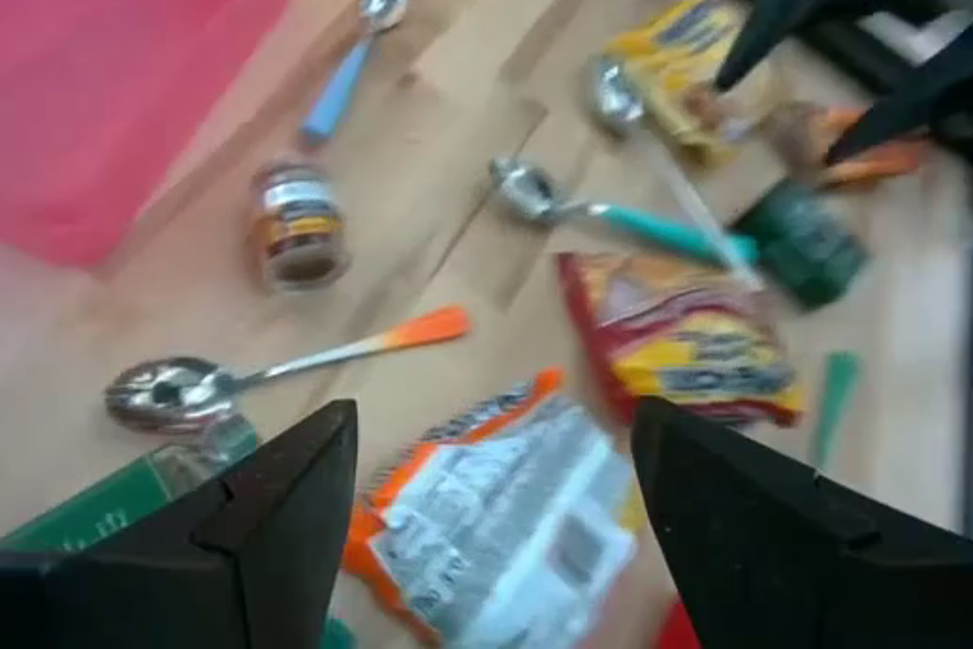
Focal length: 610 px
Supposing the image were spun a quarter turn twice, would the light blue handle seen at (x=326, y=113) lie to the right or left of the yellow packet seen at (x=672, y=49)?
Right
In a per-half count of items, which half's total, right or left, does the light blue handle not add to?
Right
